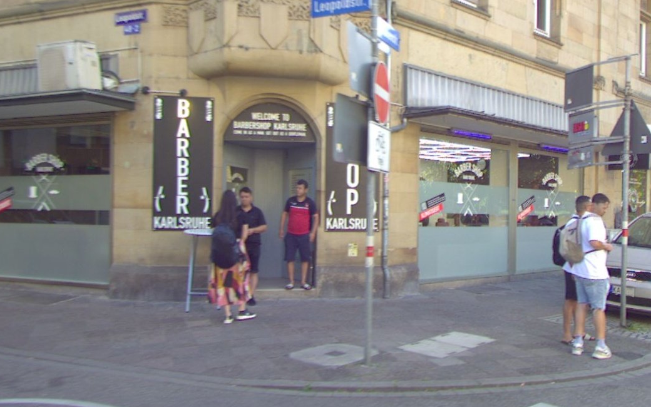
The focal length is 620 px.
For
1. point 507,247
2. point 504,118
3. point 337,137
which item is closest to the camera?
point 337,137

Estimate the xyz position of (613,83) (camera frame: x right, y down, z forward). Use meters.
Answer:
(7.16, -2.88, 15.08)

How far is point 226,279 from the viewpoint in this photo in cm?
813

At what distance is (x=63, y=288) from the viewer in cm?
1051

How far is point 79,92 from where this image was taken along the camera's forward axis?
8985mm

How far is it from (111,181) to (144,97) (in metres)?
1.40

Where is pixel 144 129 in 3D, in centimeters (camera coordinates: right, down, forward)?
(-276, -108, 975)

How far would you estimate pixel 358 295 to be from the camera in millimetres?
9946

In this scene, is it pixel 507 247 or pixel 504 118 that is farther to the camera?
pixel 507 247

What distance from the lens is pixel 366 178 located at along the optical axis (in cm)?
1004

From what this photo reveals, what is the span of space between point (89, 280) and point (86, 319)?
1889mm

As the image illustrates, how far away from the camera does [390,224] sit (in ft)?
33.5

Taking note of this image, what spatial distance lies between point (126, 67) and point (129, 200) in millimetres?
2000

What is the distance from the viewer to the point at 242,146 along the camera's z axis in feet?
36.1

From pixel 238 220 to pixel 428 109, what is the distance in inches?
146

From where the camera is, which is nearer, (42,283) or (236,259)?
(236,259)

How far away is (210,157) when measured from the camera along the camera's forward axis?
9.74 m

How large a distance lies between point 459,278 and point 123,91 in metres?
6.54

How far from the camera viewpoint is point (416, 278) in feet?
34.5

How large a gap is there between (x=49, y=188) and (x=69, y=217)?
94.4 inches

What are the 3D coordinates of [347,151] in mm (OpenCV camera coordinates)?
(201, -460, 5688)

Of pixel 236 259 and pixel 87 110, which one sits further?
pixel 87 110

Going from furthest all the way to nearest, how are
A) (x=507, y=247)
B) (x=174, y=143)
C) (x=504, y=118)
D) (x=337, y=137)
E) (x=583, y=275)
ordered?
(x=507, y=247)
(x=504, y=118)
(x=174, y=143)
(x=583, y=275)
(x=337, y=137)
